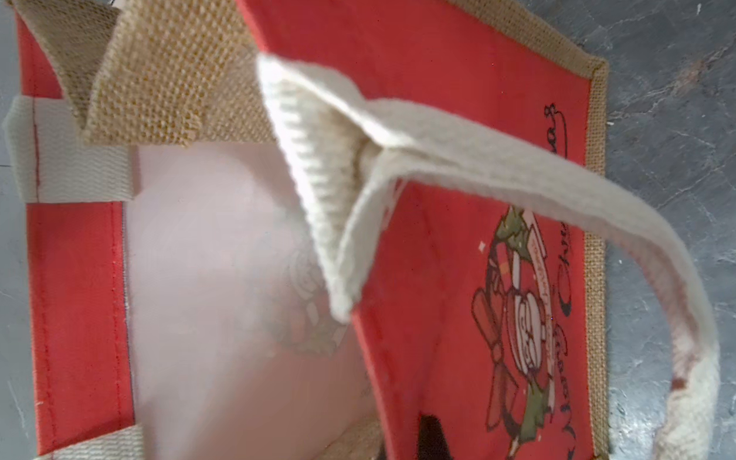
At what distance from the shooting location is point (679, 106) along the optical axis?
22.2 centimetres

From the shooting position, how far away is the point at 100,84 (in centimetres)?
12.6

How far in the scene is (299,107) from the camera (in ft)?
0.22

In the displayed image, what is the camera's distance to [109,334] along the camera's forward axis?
20.6 cm

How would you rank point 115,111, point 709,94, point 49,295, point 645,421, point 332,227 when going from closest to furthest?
point 332,227 < point 115,111 < point 49,295 < point 709,94 < point 645,421

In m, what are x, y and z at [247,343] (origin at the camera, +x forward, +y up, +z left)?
(0.244, -0.060, 0.067)

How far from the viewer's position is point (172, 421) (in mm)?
217

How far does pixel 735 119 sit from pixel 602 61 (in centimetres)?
8.5

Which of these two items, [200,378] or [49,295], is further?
[200,378]

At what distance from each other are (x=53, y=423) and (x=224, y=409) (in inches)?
2.75

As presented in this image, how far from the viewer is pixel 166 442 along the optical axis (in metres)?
0.21

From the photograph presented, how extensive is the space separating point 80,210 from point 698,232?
33.4cm

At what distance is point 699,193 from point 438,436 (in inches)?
9.49

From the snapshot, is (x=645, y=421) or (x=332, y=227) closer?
(x=332, y=227)

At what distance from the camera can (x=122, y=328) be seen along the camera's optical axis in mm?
210

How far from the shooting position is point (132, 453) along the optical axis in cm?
19.8

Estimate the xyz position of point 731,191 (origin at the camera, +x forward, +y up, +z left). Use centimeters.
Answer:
(21.0, 2.1, -22.1)

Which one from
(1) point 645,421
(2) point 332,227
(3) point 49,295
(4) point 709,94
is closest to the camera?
(2) point 332,227

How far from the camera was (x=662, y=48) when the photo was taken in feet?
0.74

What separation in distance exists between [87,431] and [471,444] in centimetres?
17.1

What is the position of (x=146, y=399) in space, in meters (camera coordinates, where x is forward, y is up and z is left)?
(0.214, -0.076, 0.105)

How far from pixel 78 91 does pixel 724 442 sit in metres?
0.36

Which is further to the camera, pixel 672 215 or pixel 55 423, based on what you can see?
pixel 672 215
